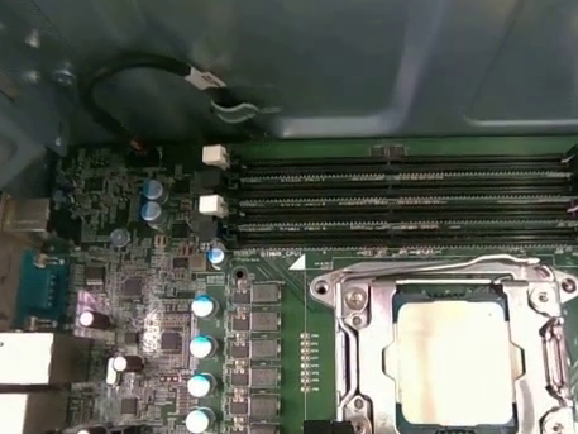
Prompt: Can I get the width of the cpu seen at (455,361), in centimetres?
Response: 4.4 centimetres

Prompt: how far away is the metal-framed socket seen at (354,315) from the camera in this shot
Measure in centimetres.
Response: 18.7 centimetres

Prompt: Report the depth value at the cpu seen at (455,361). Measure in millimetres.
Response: 178 millimetres

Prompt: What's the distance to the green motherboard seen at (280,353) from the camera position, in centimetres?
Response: 18.7 centimetres

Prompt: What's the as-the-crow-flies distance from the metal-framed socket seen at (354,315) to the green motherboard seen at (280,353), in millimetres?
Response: 31 millimetres

